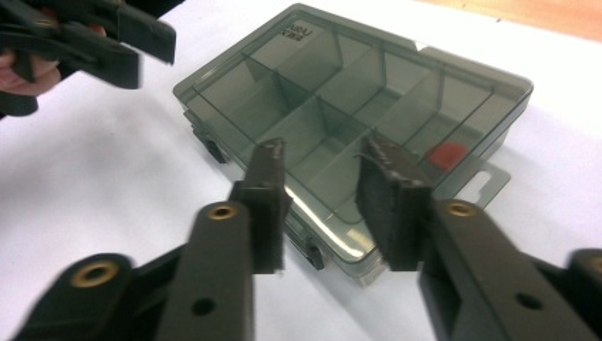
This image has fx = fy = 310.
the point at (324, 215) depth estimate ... 5.7 in
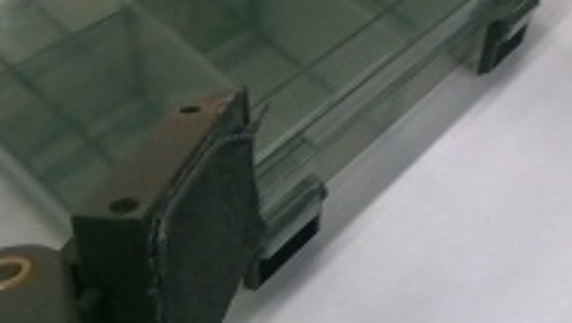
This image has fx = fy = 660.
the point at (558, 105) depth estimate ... 9.2 in
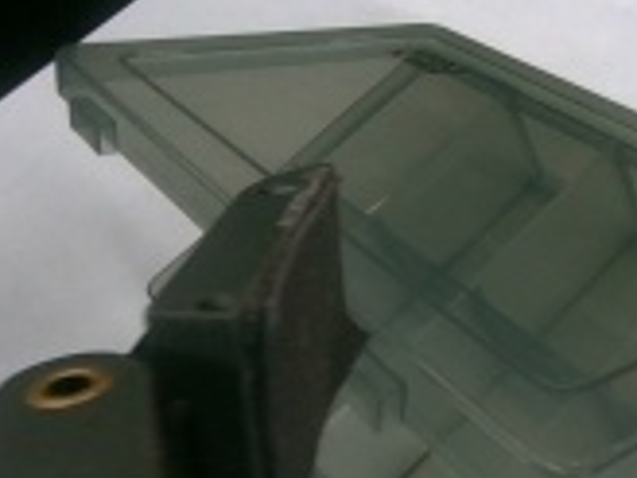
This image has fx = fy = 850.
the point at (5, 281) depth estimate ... 16.1 in
